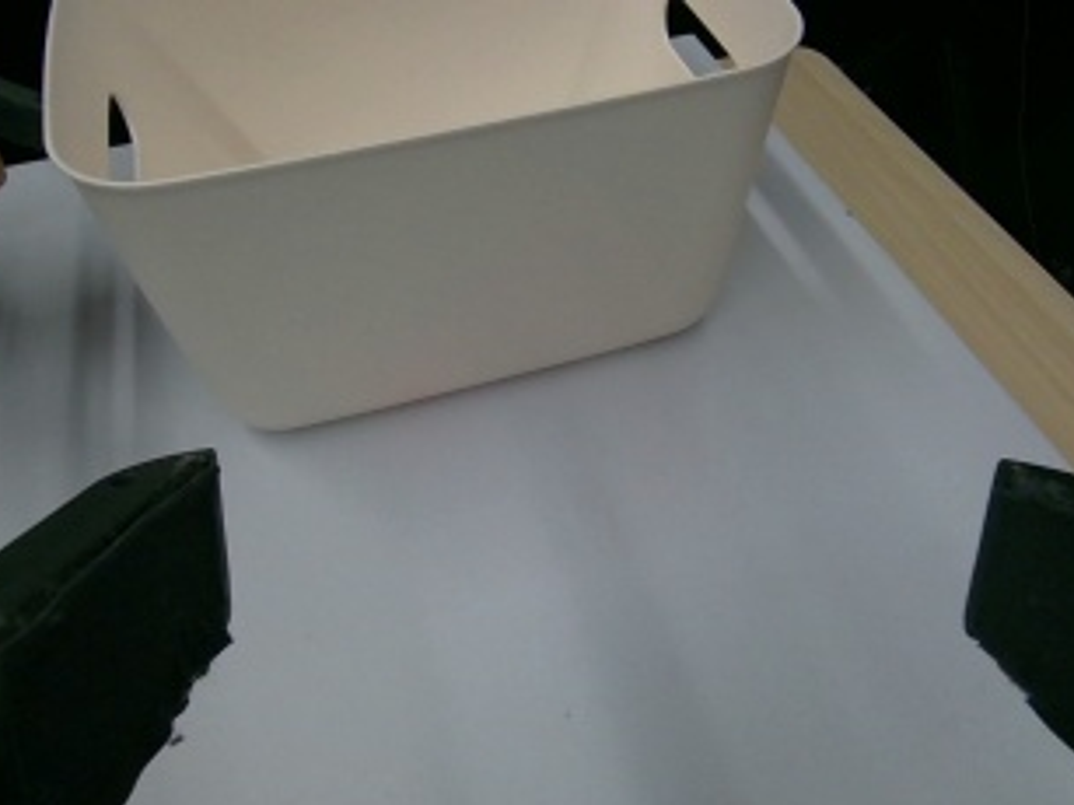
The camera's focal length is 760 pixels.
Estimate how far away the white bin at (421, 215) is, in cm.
27.8
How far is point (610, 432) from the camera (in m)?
0.347
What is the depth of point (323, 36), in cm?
37.8
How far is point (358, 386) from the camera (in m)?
0.325
